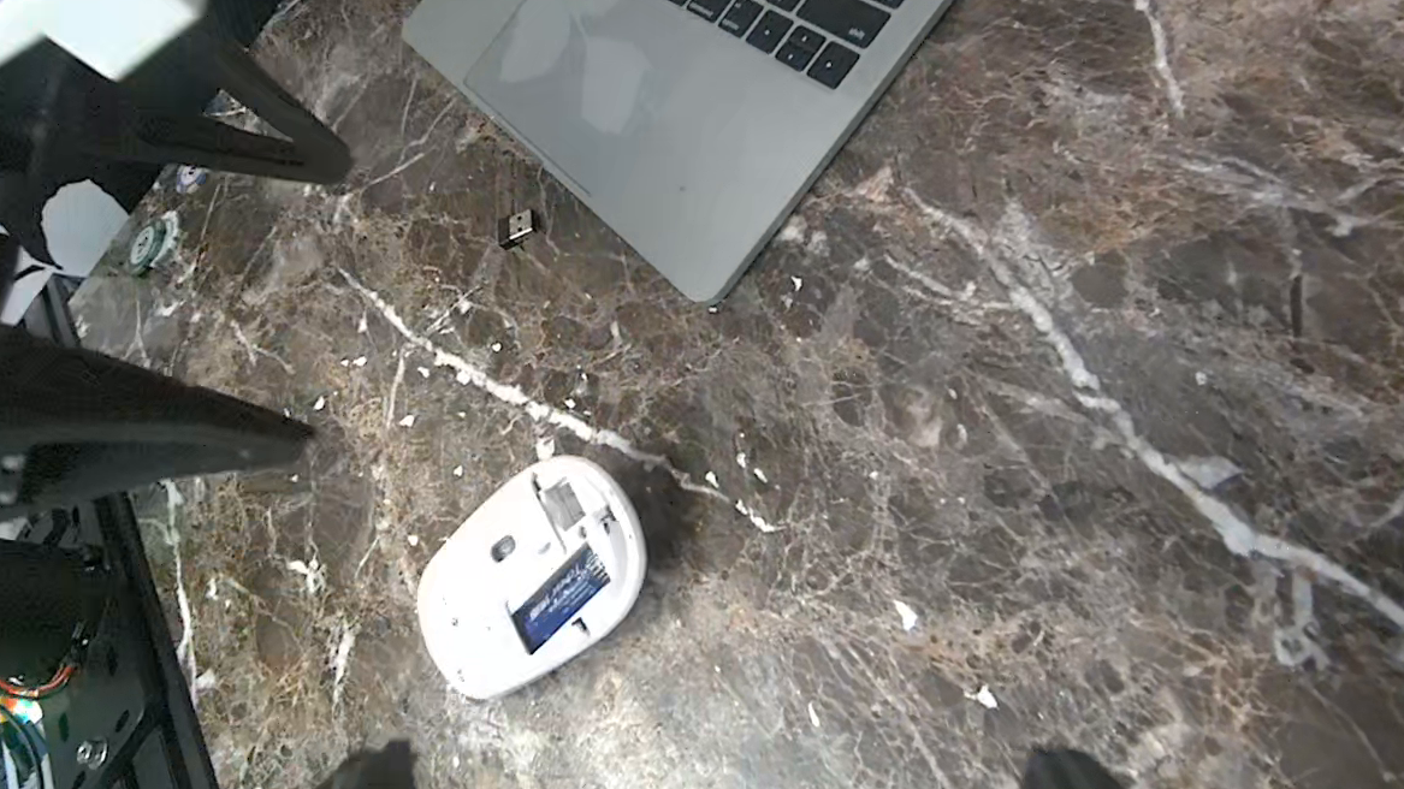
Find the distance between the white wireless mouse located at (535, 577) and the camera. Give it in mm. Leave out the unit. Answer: 275
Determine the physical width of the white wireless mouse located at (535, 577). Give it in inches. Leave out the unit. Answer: 2.4
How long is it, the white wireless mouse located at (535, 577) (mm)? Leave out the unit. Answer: 88
